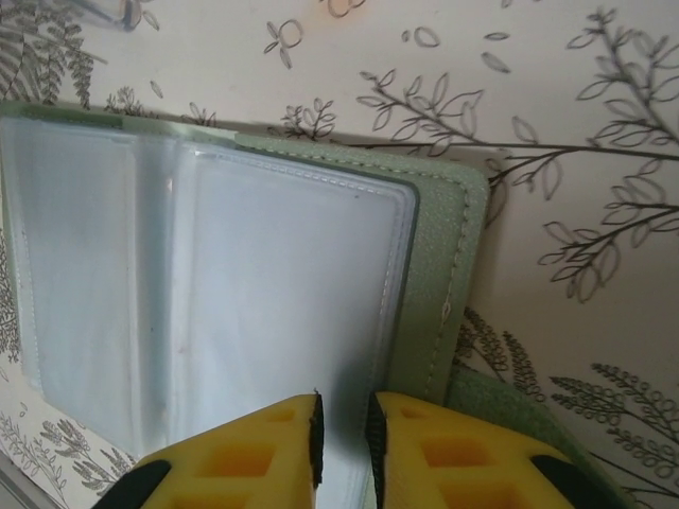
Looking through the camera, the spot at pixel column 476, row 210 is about 8.0 centimetres away.
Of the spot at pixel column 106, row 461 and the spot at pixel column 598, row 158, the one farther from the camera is the spot at pixel column 106, row 461.
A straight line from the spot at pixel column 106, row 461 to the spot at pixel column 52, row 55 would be 14.5 centimetres long.
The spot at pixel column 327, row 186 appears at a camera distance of 9.0 centimetres.
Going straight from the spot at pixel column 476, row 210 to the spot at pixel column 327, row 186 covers 3.2 centimetres.
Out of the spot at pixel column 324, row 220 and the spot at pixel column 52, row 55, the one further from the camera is the spot at pixel column 52, row 55.
